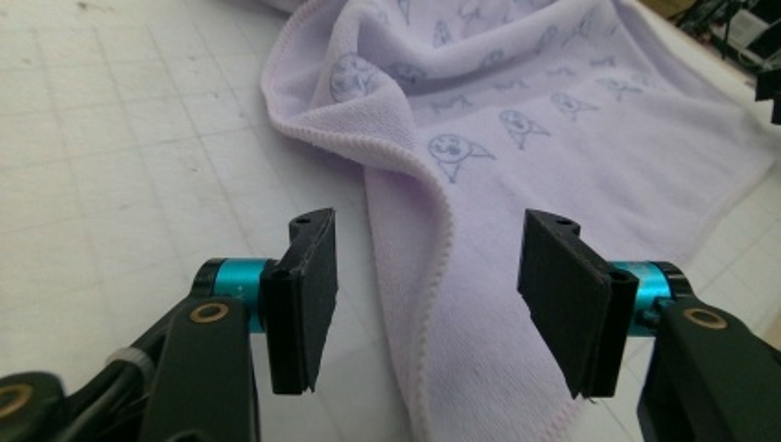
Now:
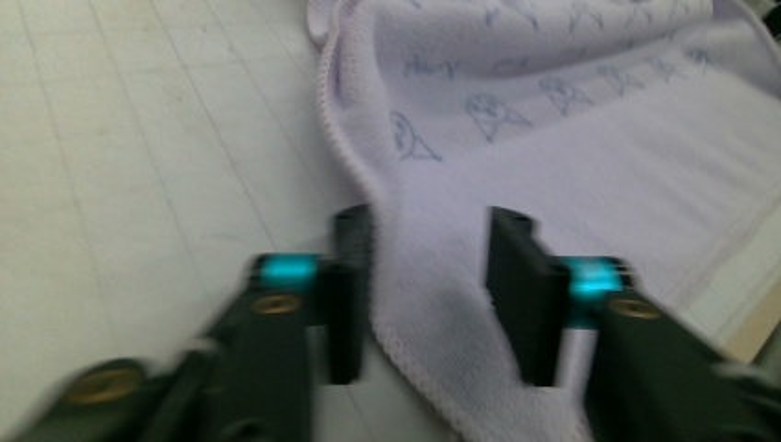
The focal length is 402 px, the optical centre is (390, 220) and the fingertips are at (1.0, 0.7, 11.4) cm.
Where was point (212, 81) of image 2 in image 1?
[224, 150]
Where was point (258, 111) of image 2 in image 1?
[268, 179]
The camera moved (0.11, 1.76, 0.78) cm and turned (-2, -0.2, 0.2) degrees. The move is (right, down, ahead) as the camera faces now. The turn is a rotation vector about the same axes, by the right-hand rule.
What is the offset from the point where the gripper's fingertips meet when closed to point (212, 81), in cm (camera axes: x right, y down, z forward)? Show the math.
Same point in image 1: (224, 150)
Lens distortion: small
Without the rotation = (224, 150) rotated by (2, 0.2, -0.2) degrees = (224, 136)
Shift in y = 136 - 81 = 55 px
Pixels from centre = 136 - 220 = -84 px
Depth = (focal length · move down - pixels from centre · move ahead) / shift = (402 · 1.76 - (-84) · 0.78) / 55 = (707.52 - (-65.52)) / 55 = 773.04 / 55 = 14.1 cm
Right of the camera = (x - centre x) · depth / focal length = (212 - 390) · 14.1 / 402 = -6.2 cm
Down from the camera = (y - centre y) · depth / focal length = (81 - 220) · 14.1 / 402 = -4.9 cm
From the fingertips = (right, down, depth) - fingertips = (-6.2, -4.9, 14.1) - (1.0, 0.7, 11.4) = (-7.2, -5.6, 2.7) cm
Between the fingers? no
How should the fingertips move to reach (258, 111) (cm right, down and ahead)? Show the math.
Same point in image 1: (268, 179)
Lens distortion: small
Without the rotation = (268, 179) rotated by (2, 0.2, -0.2) degrees = (269, 165)
Shift in y = 165 - 111 = 54 px
Pixels from centre = 165 - 220 = -55 px
Depth = (focal length · move down - pixels from centre · move ahead) / shift = (402 · 1.76 - (-55) · 0.78) / 54 = (707.52 - (-42.9)) / 54 = 750.42 / 54 = 13.9 cm
Right of the camera = (x - centre x) · depth / focal length = (258 - 390) · 13.9 / 402 = -4.6 cm
Down from the camera = (y - centre y) · depth / focal length = (111 - 220) · 13.9 / 402 = -3.8 cm
From the fingertips = (right, down, depth) - fingertips = (-4.6, -3.8, 13.9) - (1.0, 0.7, 11.4) = (-5.6, -4.5, 2.5) cm
Between the fingers? no
